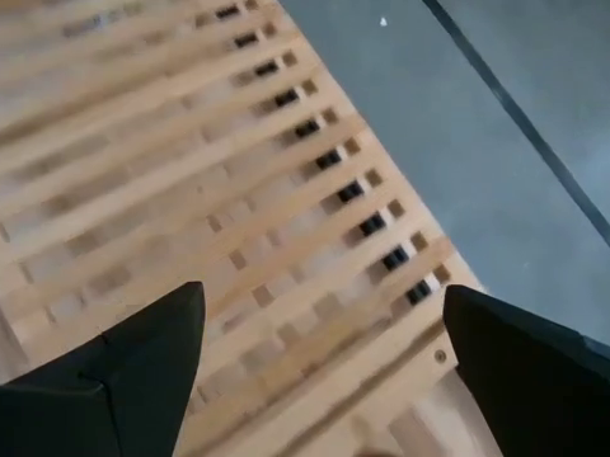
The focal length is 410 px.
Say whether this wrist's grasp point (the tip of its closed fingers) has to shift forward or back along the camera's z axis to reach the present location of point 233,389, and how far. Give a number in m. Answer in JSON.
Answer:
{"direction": "forward", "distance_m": 0.121}

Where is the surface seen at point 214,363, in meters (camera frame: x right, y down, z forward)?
(-0.052, 0.076, 0.232)

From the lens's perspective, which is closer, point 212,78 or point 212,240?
point 212,240

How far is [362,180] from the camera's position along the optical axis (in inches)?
11.51

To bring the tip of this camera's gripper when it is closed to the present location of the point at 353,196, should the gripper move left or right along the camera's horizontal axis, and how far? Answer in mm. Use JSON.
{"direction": "right", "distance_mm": 26}

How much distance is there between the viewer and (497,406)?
0.280ft

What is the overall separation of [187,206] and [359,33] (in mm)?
1619

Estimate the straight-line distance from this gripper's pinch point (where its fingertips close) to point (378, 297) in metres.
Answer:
0.164

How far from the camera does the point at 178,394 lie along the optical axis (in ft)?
0.279

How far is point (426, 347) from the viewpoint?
10.45 inches

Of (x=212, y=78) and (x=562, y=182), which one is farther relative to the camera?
(x=562, y=182)

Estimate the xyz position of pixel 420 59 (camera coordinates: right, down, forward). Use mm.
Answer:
(468, -694, 1689)

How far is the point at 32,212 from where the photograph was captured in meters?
0.234

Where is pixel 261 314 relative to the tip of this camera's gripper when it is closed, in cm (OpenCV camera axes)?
(-3.5, 3.3, 13.6)

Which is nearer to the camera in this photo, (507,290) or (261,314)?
(261,314)

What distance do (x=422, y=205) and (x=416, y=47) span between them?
1.628 metres

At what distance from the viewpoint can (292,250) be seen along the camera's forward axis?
26.2 cm

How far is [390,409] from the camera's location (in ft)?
0.817

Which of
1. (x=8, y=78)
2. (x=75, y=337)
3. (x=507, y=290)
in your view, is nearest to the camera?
(x=75, y=337)

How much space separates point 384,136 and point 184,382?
5.032 ft

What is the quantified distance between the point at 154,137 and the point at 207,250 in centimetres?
8.1

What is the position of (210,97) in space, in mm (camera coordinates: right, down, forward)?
(-65, -90, 281)

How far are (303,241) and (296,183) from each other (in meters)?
0.042

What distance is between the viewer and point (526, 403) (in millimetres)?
76

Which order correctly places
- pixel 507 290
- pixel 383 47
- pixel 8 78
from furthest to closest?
pixel 383 47 > pixel 507 290 > pixel 8 78

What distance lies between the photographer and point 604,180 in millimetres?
1738
